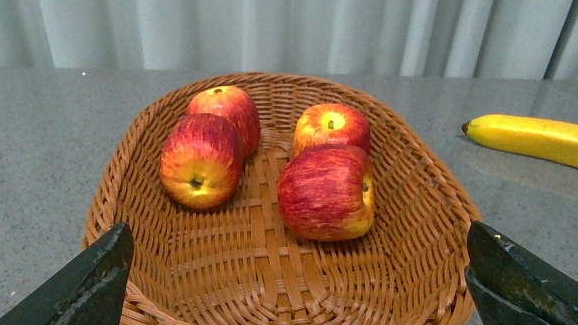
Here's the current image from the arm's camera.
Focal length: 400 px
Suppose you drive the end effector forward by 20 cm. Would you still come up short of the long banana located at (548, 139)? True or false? true
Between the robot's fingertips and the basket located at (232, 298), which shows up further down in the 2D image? the basket located at (232, 298)
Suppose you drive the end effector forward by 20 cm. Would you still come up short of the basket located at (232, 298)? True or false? false
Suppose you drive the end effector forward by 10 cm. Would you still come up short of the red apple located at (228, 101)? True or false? true
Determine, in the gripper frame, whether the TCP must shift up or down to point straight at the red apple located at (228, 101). down
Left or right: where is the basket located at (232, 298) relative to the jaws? left
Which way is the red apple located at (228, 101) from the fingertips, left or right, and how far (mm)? left: 34 mm
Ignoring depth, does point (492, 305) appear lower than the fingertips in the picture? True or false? true
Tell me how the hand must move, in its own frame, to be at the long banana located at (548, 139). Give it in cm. right: 29.4 cm / down: 13.1 cm / forward: 28.0 cm
